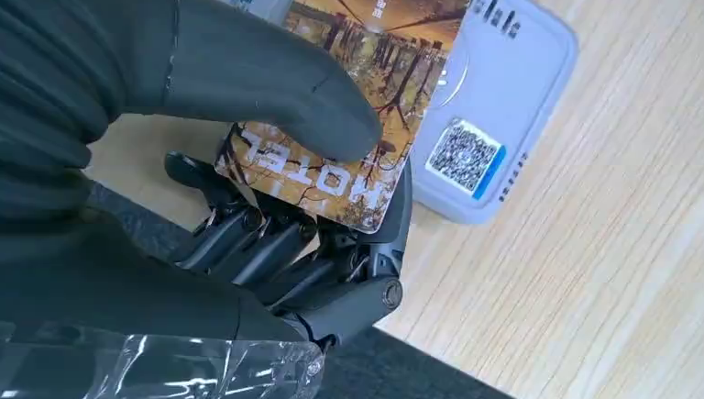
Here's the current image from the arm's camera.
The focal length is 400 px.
How far from the camera would you say the card located at 400,77 is?

11.7 centimetres

So is the point at 632,117 further from the camera than 30 centimetres, would you say? (Y/N)

N

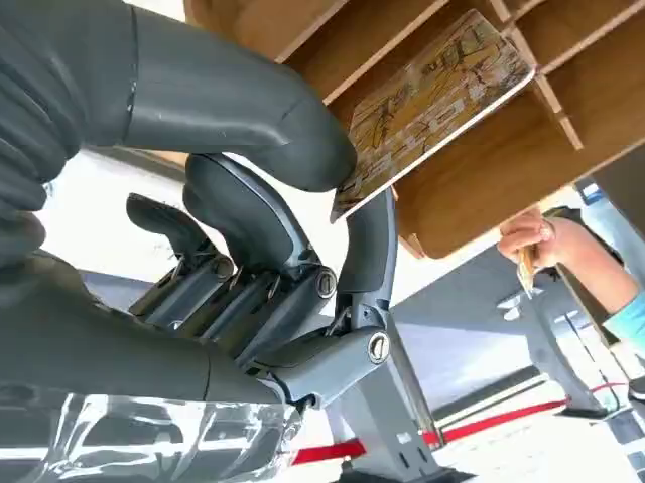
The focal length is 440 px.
How far from the camera would you say the point at 324,69 is?

19.7 centimetres

So is the point at 630,197 further from the camera than 60 centimetres, would you say? (Y/N)

N

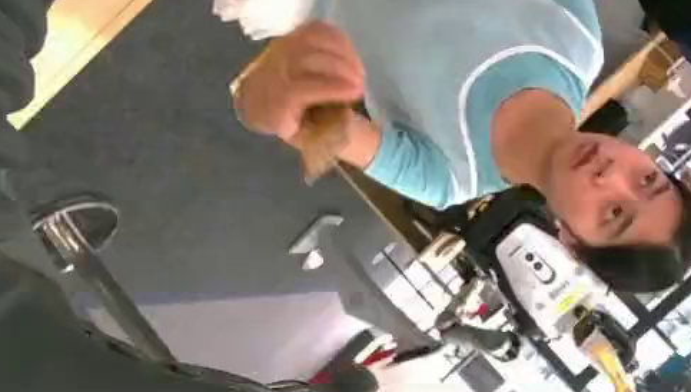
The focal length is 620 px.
How far from the camera would you say the point at 140,195 is?

235.8 centimetres

So is the point at 205,152 further from the camera than 100 centimetres, would you say? (Y/N)

Y

